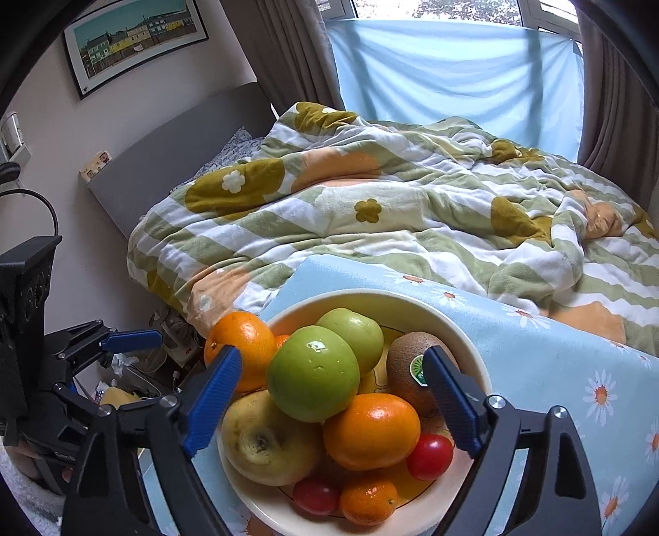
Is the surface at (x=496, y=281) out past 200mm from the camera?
yep
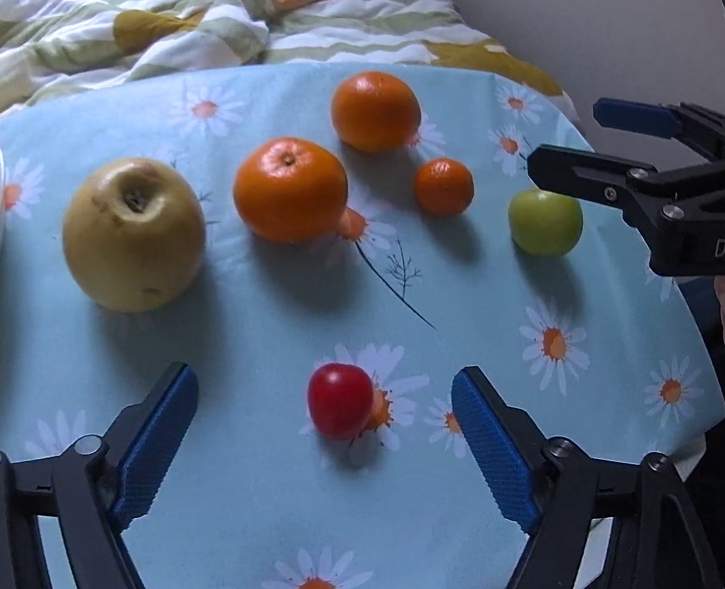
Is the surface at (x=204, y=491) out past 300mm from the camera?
nope
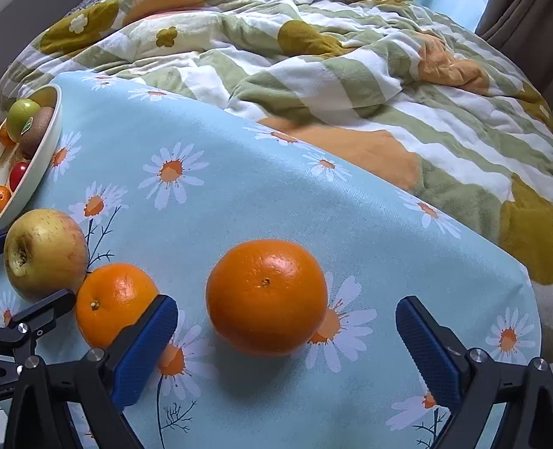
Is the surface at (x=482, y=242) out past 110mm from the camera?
yep
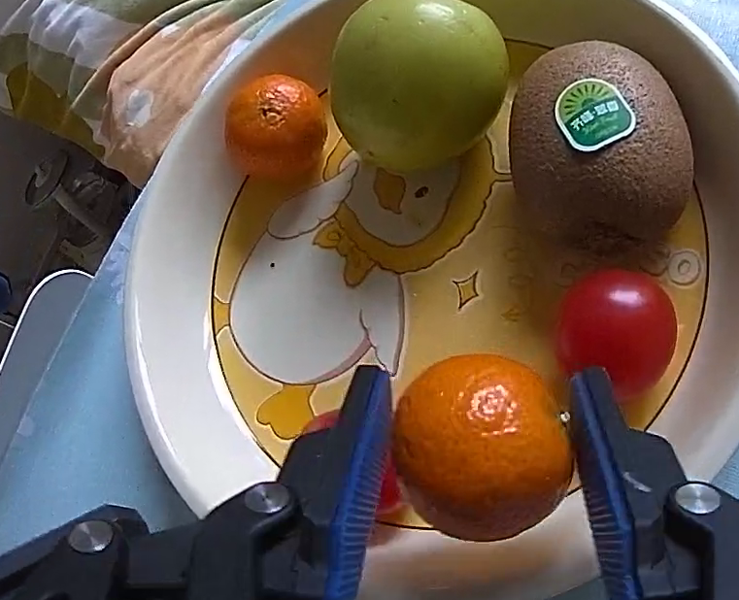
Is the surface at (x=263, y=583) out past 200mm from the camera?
nope
